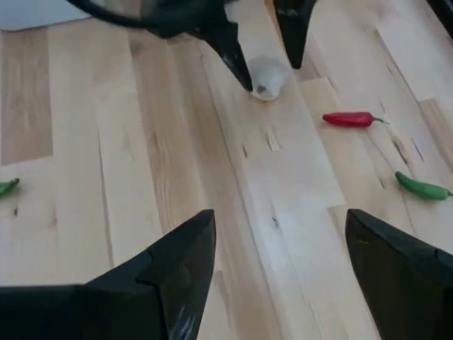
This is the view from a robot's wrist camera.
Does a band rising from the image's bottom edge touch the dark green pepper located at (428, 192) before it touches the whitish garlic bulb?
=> Yes
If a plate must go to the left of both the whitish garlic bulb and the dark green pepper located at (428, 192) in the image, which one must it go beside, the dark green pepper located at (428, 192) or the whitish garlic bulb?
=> The whitish garlic bulb
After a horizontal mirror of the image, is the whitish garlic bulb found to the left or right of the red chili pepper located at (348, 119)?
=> Right
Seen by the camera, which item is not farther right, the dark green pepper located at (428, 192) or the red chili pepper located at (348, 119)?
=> The red chili pepper
